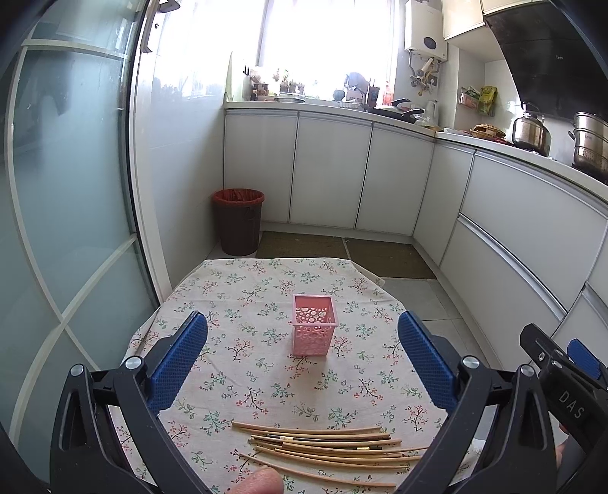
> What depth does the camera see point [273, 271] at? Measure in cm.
I'd estimate 63.9 cm.
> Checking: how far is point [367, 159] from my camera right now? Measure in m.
Estimated at 1.195 m.
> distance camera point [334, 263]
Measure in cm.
That's 69.7 cm.
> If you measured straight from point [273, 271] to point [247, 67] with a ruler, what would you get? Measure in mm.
Around 1469 mm, point to point.
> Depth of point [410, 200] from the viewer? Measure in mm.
I'd estimate 1310 mm.
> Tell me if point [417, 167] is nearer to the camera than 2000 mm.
yes
